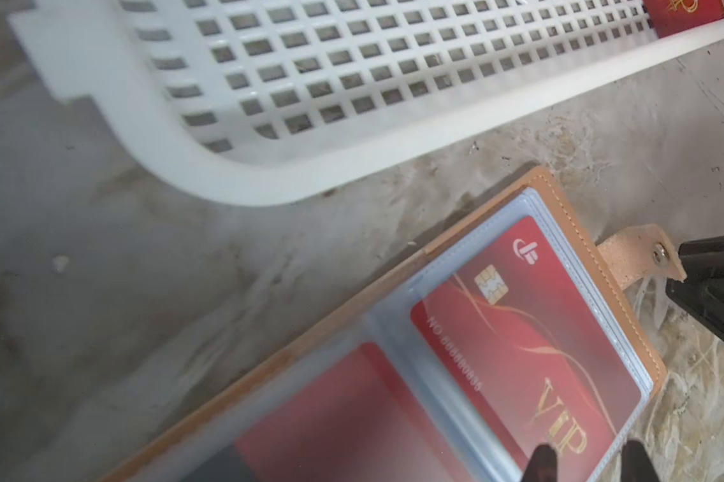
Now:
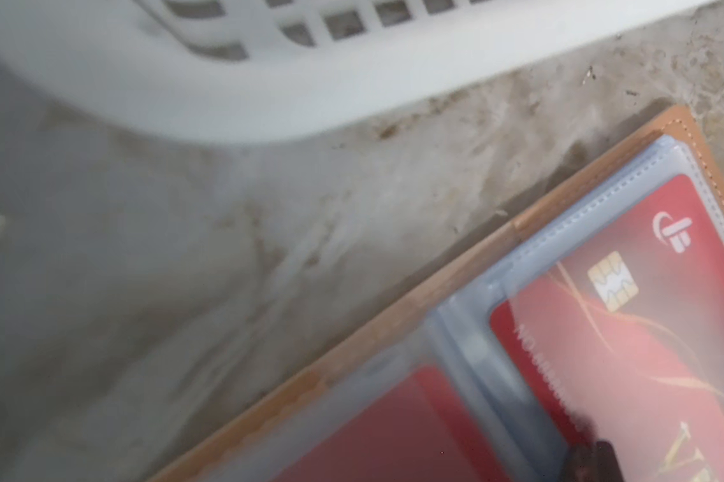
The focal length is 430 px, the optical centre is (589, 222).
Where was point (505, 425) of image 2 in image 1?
[422, 381]
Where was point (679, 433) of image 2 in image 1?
[545, 386]
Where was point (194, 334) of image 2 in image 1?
[193, 332]
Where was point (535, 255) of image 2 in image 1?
[434, 269]
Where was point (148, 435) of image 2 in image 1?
[161, 400]
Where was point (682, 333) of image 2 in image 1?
[542, 319]
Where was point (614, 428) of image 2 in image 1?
[494, 385]
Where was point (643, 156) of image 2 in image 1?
[511, 201]
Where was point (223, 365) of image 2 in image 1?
[213, 352]
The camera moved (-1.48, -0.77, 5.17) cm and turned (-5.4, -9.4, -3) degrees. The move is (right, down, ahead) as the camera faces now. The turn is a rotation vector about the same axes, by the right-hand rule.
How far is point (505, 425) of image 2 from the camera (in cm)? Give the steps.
In image 1: (422, 381)
Lens distortion: small, but non-square pixels can throw off triangulation
Depth: about 8.4 cm
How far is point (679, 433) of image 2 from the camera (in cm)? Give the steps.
In image 1: (545, 386)
Lens distortion: small, but non-square pixels can throw off triangulation
Depth: about 10.1 cm
